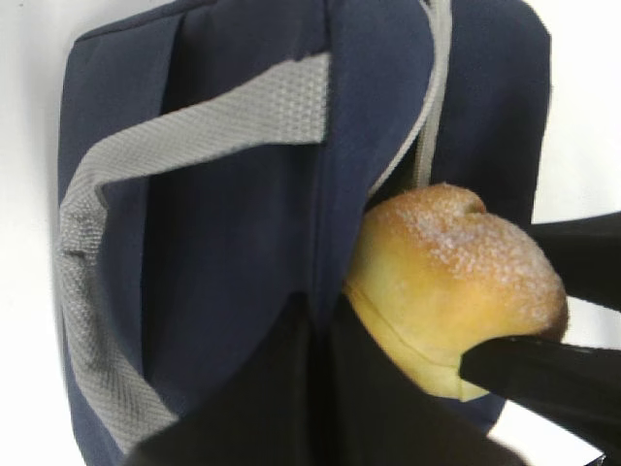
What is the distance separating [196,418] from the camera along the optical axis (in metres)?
0.07

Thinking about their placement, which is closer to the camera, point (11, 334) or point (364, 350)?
point (364, 350)

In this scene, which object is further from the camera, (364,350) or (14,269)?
(14,269)

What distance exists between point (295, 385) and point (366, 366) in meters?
0.01

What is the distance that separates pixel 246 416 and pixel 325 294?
4.2 centimetres

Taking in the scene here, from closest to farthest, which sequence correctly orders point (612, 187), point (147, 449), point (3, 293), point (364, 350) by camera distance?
point (147, 449)
point (364, 350)
point (3, 293)
point (612, 187)

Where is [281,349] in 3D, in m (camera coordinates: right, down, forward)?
(-0.005, 0.025, 0.090)

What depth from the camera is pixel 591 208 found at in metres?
0.43

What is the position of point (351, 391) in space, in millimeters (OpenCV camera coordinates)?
(7, 28, 76)

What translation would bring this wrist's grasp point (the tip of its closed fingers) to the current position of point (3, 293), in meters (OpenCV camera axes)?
(-0.169, 0.010, 0.141)

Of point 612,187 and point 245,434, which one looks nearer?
point 245,434

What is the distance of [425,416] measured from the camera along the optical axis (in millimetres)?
69

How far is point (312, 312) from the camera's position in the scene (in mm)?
108

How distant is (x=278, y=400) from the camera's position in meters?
0.07

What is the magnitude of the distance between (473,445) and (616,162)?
459 mm

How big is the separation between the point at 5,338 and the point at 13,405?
1.57 inches

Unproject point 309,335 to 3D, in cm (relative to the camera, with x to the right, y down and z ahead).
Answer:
(0.0, 2.4, 9.8)

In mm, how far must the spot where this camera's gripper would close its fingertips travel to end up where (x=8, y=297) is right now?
221

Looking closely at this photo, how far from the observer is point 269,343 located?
9.3 cm

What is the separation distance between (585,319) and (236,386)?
0.48m

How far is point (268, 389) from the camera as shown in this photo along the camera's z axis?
7.6 cm

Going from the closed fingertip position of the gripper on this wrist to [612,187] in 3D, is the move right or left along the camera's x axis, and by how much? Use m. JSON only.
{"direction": "right", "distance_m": 0.271}

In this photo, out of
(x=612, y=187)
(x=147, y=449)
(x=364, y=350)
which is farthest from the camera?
(x=612, y=187)

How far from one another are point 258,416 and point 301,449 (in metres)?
0.01

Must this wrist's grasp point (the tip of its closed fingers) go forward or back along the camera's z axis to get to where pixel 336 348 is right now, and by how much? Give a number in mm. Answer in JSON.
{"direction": "back", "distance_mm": 28}

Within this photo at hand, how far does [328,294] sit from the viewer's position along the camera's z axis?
0.11 m

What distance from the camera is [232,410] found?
0.07 m
